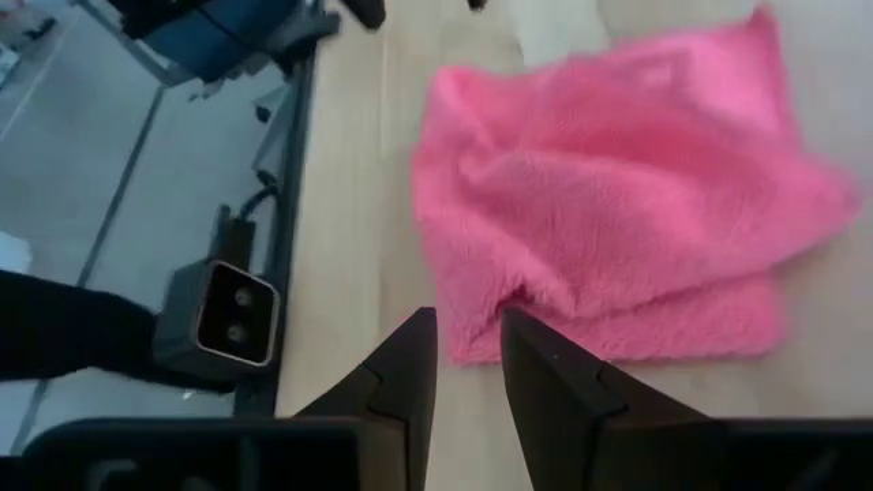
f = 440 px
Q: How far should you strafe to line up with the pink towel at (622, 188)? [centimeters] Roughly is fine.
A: Looks like 6 centimeters to the right.
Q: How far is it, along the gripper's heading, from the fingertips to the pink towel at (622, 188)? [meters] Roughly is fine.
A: 0.07 meters more.
